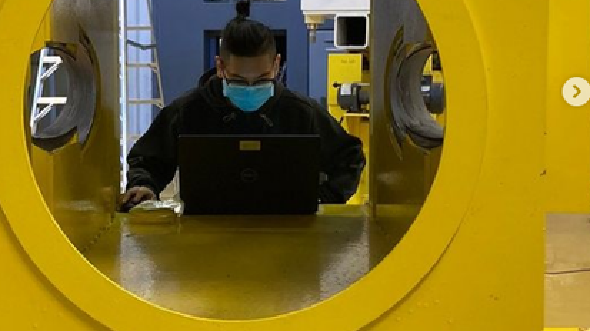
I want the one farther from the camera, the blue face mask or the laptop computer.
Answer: The more distant is the blue face mask.
